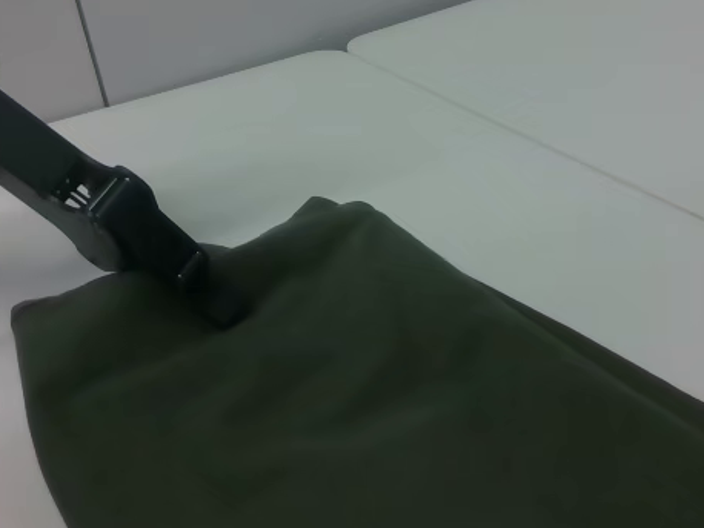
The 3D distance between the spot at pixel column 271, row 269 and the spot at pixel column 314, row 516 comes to 17 cm.
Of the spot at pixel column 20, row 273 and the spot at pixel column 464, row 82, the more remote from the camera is the spot at pixel column 464, row 82.
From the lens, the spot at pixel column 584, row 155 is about 57 cm away.
